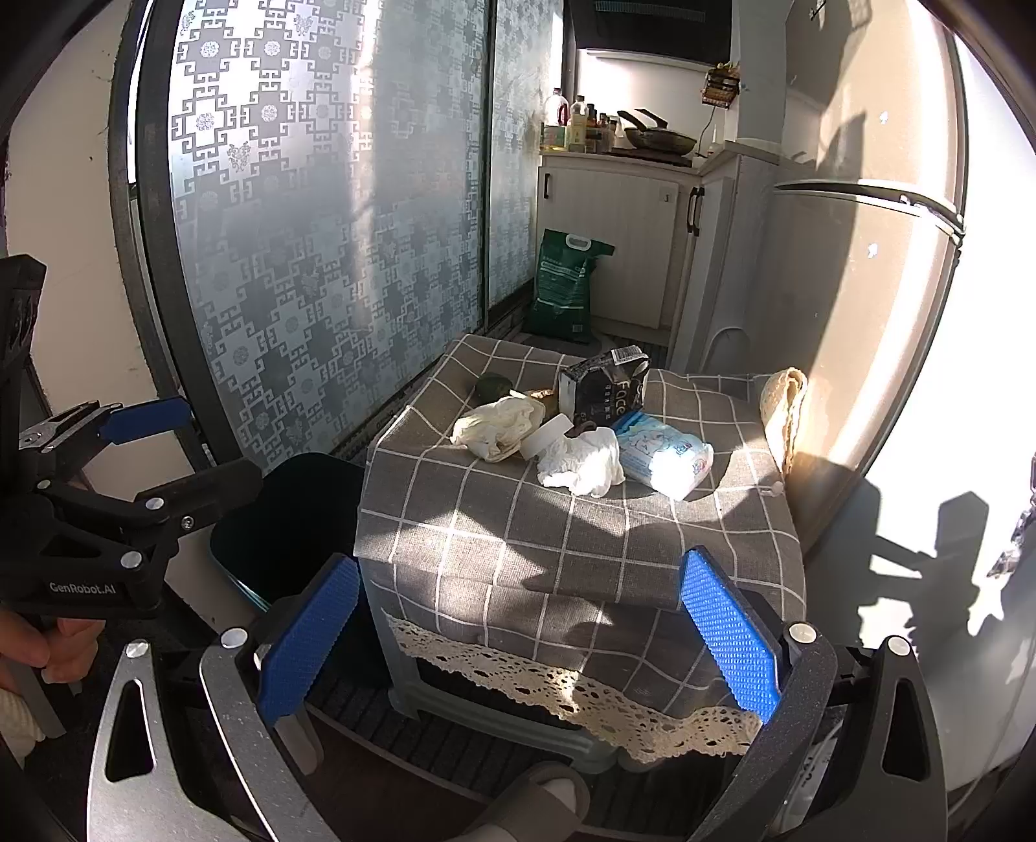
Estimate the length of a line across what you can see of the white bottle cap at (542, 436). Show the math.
Actual size ~ 3.9 cm
Edge pixels: (520, 453), (568, 418)
Size in pixels = sqrt((568 - 520)**2 + (453 - 418)**2) = 59 px
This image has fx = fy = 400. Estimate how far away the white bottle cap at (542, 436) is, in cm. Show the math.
Depth = focal length * actual size / size in pixels = 400 * 3.9 / 59 = 26.4 cm
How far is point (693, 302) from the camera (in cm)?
74.3
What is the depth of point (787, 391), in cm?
26.7
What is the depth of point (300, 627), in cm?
7.3
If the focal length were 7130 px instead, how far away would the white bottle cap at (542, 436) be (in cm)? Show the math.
Depth = focal length * actual size / size in pixels = 7130 * 3.9 / 59 = 471.3 cm
